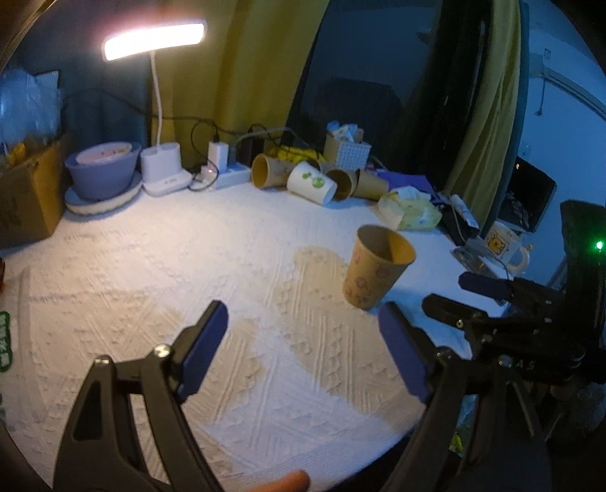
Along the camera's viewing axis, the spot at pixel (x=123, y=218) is 29 centimetres out.
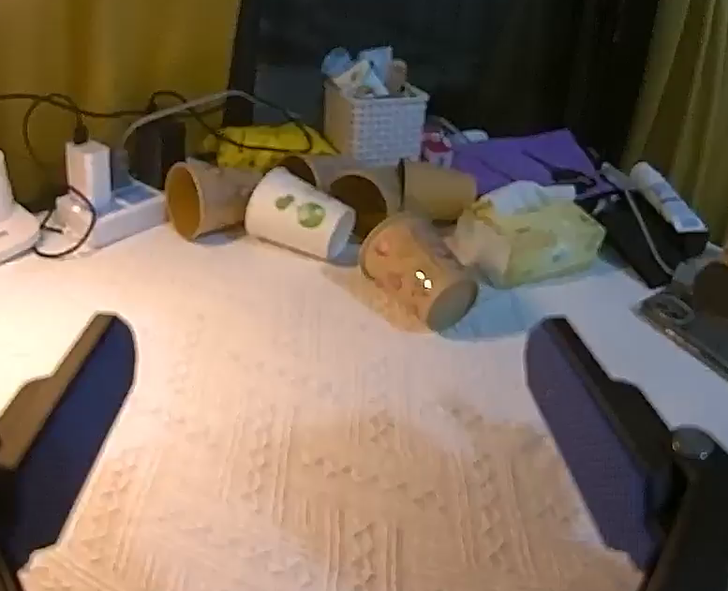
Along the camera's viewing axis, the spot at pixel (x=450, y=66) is 97 centimetres out.
